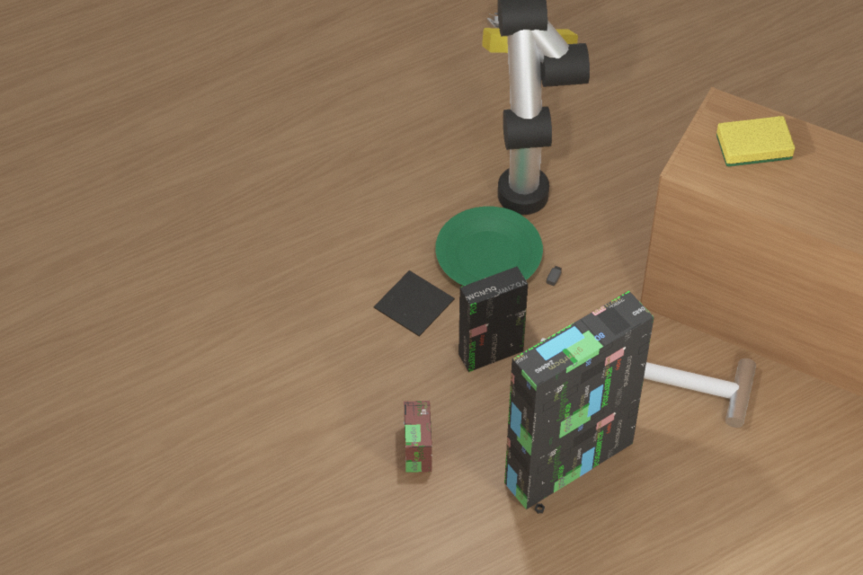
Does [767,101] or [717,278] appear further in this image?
[767,101]

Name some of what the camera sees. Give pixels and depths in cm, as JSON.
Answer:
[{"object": "tile", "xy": [413, 303], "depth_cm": 282.3}]

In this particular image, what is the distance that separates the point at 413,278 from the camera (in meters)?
2.85

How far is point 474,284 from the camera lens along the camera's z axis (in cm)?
263.1

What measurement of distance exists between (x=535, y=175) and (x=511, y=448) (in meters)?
0.54

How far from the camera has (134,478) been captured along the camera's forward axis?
8.658ft

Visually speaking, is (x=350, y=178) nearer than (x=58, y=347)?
No

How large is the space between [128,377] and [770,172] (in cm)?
100.8

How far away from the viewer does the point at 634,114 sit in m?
3.06

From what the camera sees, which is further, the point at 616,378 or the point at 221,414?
the point at 221,414

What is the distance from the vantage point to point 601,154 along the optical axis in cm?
301.1

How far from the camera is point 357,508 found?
8.556 ft

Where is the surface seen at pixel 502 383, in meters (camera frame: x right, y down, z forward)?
(0.107, 0.145, 2.738)

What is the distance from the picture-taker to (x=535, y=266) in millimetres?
2844

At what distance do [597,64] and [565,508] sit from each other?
88.8cm

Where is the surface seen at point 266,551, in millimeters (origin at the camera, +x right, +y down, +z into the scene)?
(-235, 376, 2567)

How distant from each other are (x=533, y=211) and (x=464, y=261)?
0.15 meters

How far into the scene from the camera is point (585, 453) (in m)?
2.59
